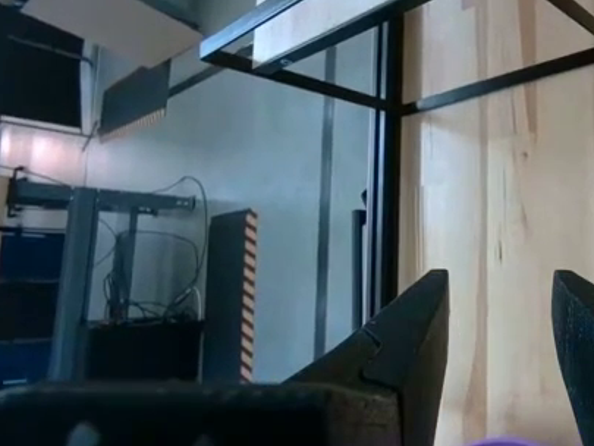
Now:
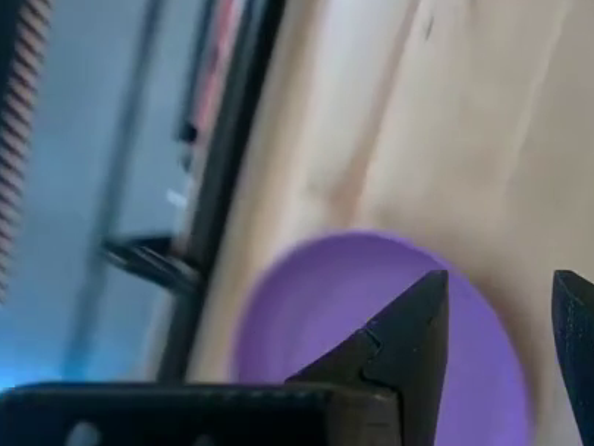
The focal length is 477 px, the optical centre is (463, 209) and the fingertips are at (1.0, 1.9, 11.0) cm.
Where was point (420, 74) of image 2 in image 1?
[504, 290]
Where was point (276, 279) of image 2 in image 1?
out of view
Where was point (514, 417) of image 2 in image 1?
out of view
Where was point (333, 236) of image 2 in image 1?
out of view
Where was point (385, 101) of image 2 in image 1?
[484, 319]
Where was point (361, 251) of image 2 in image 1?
out of view
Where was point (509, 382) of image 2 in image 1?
out of view
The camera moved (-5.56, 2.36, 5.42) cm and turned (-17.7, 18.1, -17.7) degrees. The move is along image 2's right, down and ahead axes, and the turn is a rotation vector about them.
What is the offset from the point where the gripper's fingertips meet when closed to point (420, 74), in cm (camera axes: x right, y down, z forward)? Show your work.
Match in image 1: (504, 290)
Lens distortion: small
Corrected for the turn = (504, 290) rotated by (17.7, -18.1, 17.7) degrees = (348, 128)
Shift in x = 348 - 420 = -72 px
Pixels from centre = 348 - 463 = -115 px
Depth = (focal length * move right - pixels from centre * move ahead) / shift = (477 * (-5.56) - (-115) * 5.42) / (-72) = (-2652.12 - (-623.3)) / (-72) = -2028.82 / (-72) = 28.2 cm
Right of the camera = (x - centre x) * depth / focal length = (420 - 463) * 28.2 / 477 = -2.5 cm
Down from the camera = (y - centre y) * depth / focal length = (74 - 209) * 28.2 / 477 = -8.0 cm
Offset = (right, down, depth) - fingertips = (-2.5, -8.0, 28.2) - (1.0, 1.9, 11.0) = (-3.5, -9.9, 17.2) cm
If I closed now, would that point be between the fingertips? no
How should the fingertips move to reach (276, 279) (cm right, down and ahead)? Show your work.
Match in image 1: out of view, so can't triangulate
Estimated depth: about 29.6 cm
Right of the camera = (x - centre x) * depth / focal length = (276 - 463) * 29.6 / 477 = -11.6 cm
Down from the camera = (y - centre y) * depth / focal length = (279 - 209) * 29.6 / 477 = 4.3 cm
Offset = (right, down, depth) - fingertips = (-11.6, 4.3, 29.6) - (1.0, 1.9, 11.0) = (-12.6, 2.4, 18.6) cm
If I closed now, would that point be between the fingertips? no
